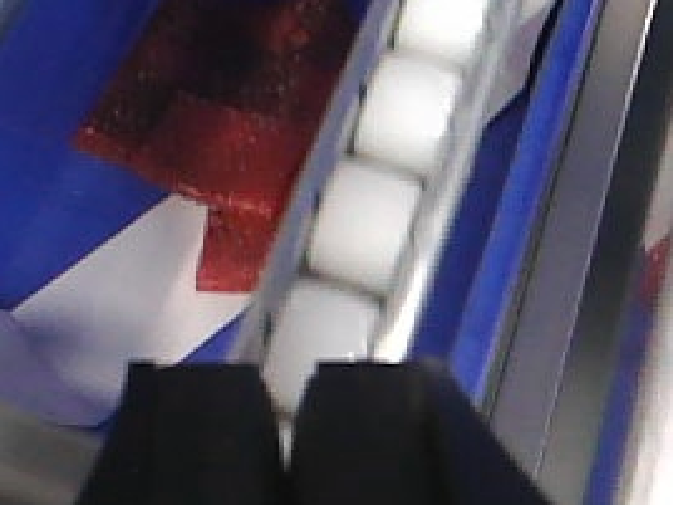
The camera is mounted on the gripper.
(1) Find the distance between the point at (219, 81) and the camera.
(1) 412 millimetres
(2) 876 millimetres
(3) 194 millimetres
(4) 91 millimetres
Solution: 2
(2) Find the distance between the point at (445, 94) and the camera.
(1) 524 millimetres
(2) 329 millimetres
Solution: 2
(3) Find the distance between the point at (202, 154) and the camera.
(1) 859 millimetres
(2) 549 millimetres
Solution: 1
